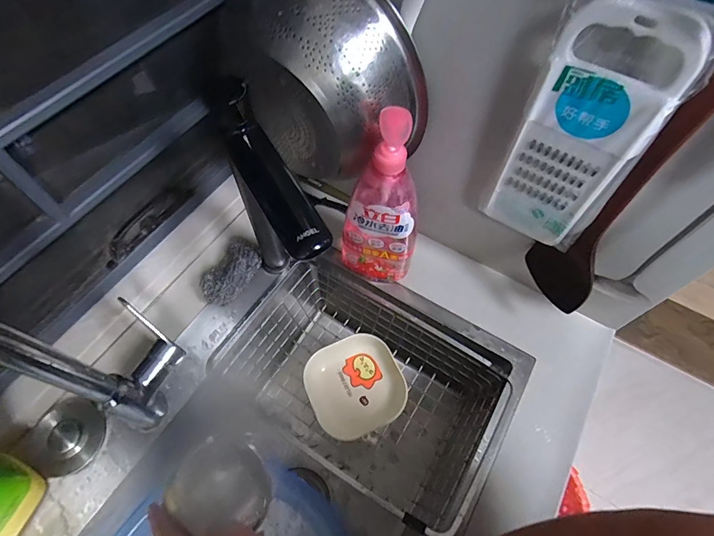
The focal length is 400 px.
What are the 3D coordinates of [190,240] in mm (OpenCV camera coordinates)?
(-255, -42, 616)

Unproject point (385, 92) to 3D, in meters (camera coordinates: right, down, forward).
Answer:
(0.029, -0.183, 0.418)

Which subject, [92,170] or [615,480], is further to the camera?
[615,480]

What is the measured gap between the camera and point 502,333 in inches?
23.00

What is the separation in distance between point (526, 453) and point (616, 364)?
117.4cm

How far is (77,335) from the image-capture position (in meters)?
0.54

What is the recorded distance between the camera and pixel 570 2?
0.30 m

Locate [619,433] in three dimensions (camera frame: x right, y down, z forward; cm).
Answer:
(89.5, 56.6, 137.2)

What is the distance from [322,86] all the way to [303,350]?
1.417ft

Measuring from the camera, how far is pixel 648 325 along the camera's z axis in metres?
1.45

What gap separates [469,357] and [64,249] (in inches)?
21.98

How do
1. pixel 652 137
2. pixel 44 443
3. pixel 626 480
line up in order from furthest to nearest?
pixel 626 480 > pixel 44 443 > pixel 652 137

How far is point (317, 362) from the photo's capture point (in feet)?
2.08

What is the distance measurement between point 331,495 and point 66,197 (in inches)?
22.42

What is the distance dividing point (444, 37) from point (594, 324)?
1.459ft

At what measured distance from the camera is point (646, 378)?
4.616 ft

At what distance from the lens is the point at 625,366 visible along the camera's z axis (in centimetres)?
142.7

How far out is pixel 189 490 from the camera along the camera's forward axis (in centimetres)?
48.5

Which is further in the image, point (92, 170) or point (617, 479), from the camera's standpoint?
point (617, 479)

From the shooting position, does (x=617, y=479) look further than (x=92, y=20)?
Yes

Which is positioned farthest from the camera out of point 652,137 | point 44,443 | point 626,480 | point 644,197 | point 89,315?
point 626,480

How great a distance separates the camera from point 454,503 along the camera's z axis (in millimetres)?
481

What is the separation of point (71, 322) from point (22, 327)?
56 millimetres
